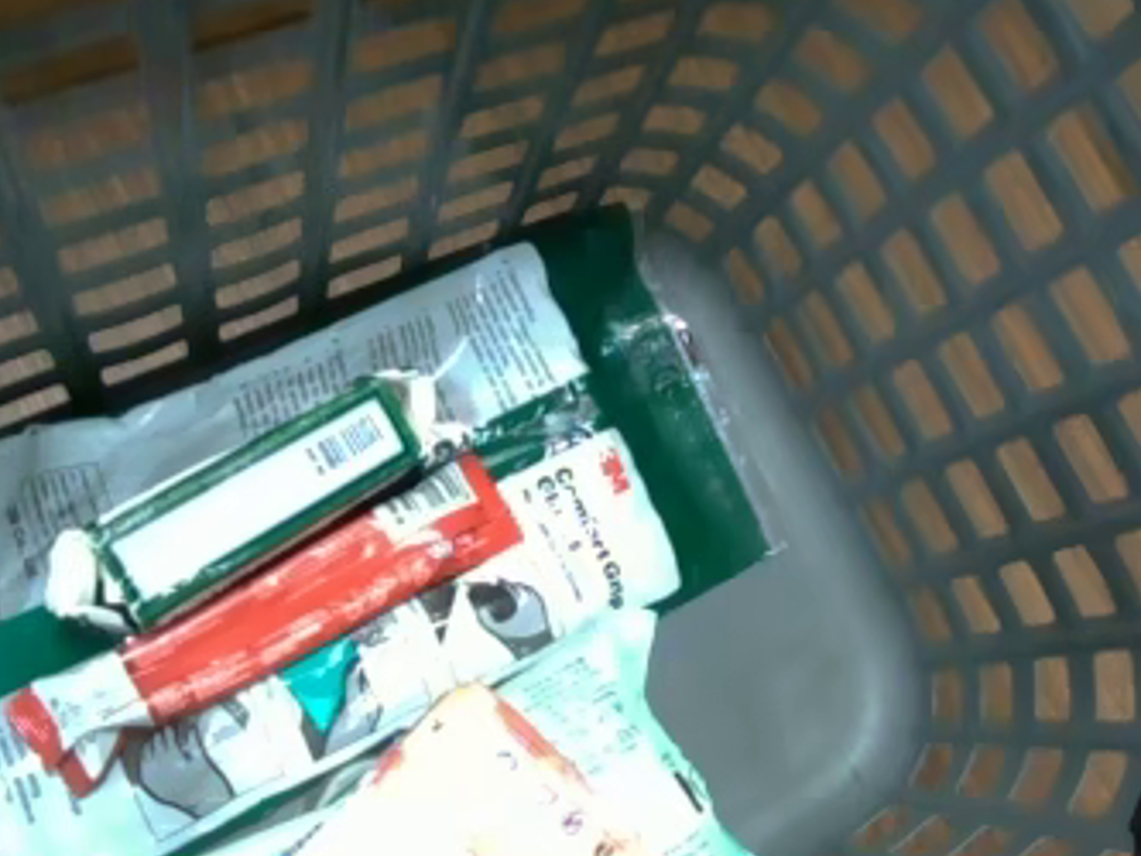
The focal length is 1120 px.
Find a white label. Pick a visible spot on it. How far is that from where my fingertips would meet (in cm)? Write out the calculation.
Where the fingertips would meet: at (556, 824), depth ≈ 9.5 cm
White label: at (166, 549), depth ≈ 30.0 cm
Forward = object depth − fingertip depth = 30.0 − 9.5 = 20.5 cm
Right of the fingertips ≈ -10.8 cm
Down from the fingertips ≈ -0.2 cm
Distance = √(forward² + right² + down²) = √(20.5² + (-10.8)² + (-0.2)²) = 23.2 cm
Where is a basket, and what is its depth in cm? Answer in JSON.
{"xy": [1101, 114], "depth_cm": 25.6}
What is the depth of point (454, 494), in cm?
34.9
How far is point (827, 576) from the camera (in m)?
0.394
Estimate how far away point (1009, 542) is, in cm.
33.8
